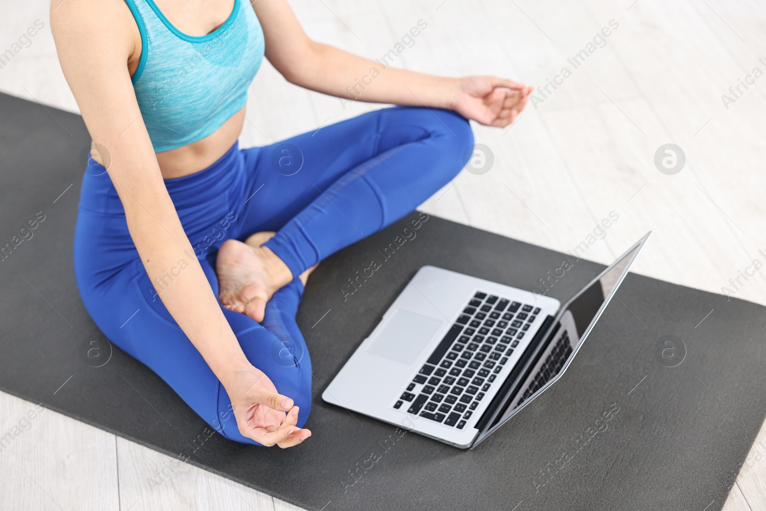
Input: How about the blue leggings located at x=246, y=204, does it exceed 0.7 m across? Reply YES or NO.
Output: NO
Input: Give me the range from the camera to the blue leggings located at x=246, y=204.
Output: Around 1.56 m
Input: Measure how far the blue leggings located at x=246, y=204 and the laptop hinge located at x=512, y=379 are from each other.
Output: Around 0.45 m
